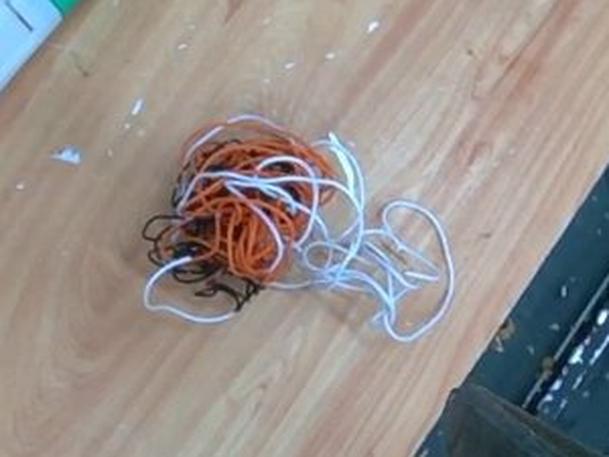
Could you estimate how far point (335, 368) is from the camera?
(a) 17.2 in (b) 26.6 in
(a) 17.2 in
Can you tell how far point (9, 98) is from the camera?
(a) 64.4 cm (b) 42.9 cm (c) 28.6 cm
(b) 42.9 cm
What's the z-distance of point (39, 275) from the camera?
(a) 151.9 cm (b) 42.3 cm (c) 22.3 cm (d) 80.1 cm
(b) 42.3 cm
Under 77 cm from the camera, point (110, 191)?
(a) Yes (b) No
(a) Yes
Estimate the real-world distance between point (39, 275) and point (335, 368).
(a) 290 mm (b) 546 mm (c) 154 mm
(c) 154 mm
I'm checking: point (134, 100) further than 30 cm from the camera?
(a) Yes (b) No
(a) Yes
